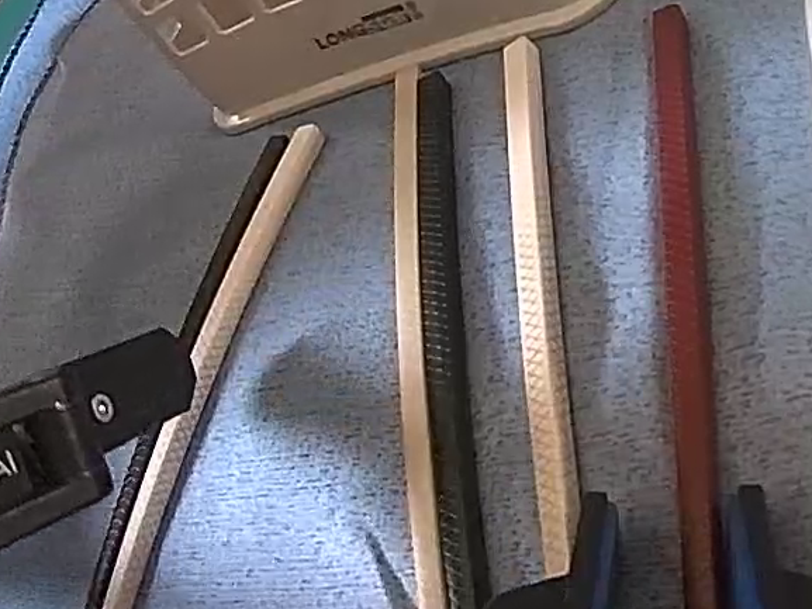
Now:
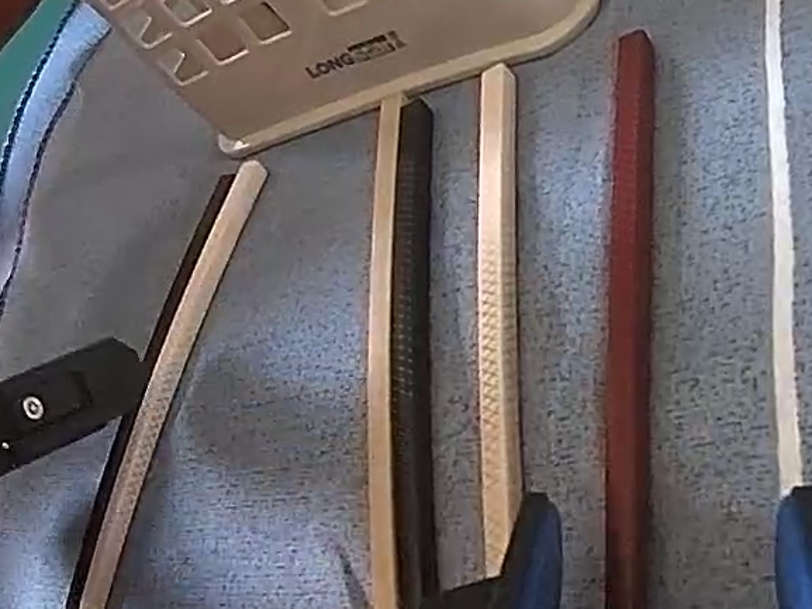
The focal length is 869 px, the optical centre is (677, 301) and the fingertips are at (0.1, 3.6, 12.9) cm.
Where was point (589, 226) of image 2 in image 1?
[633, 200]
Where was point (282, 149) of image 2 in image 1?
[286, 123]
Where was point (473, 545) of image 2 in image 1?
[526, 529]
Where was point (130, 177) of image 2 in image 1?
[117, 155]
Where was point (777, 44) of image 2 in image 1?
out of view
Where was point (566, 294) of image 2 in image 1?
[613, 269]
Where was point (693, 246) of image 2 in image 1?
[746, 221]
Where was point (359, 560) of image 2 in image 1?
[395, 550]
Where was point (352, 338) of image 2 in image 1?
[376, 317]
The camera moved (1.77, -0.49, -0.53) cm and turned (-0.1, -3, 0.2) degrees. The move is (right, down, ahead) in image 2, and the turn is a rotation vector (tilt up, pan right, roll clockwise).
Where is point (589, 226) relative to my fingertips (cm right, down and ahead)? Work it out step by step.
In image 1: (633, 200)
Lens distortion: small
With the camera's turn undone = (633, 200) rotated by (0.1, 3, -0.2) degrees = (678, 199)
Disparity in x = 678 - 589 = 89 px
Pixels from centre = 678 - 677 = 1 px
Depth = (focal length · move right - pixels from centre · move ahead) / disparity = (869 · 1.77 - 1 · (-0.53)) / 89 = (1538.13 - (-0.53)) / 89 = 1538.66 / 89 = 17.3 cm
Right of the camera = (x - centre x) · depth / focal length = (589 - 677) · 17.3 / 869 = -1.8 cm
Down from the camera = (y - centre y) · depth / focal length = (226 - 301) · 17.3 / 869 = -1.5 cm
Offset = (right, down, depth) - fingertips = (-1.8, -1.5, 17.3) - (0.1, 3.6, 12.9) = (-1.9, -5.1, 4.4) cm
If I closed now, would that point be between the fingertips? no
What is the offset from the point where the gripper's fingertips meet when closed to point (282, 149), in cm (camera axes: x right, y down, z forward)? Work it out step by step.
In image 1: (286, 123)
Lens distortion: significant, but it mostly cancels in the depth
With the camera's turn undone = (286, 123) rotated by (0.1, 3, -0.2) degrees = (339, 127)
Disparity in x = 339 - 282 = 57 px
Pixels from centre = 339 - 677 = -338 px
Depth = (focal length · move right - pixels from centre · move ahead) / disparity = (869 · 1.77 - (-338) · (-0.53)) / 57 = (1538.13 - 179.14) / 57 = 1358.99 / 57 = 23.8 cm
Right of the camera ≈ -11.9 cm
Down from the camera ≈ -4.6 cm
Offset = (right, down, depth) - fingertips = (-11.9, -4.6, 23.8) - (0.1, 3.6, 12.9) = (-12.0, -8.2, 10.9) cm
If I closed now, would that point be between the fingertips? no
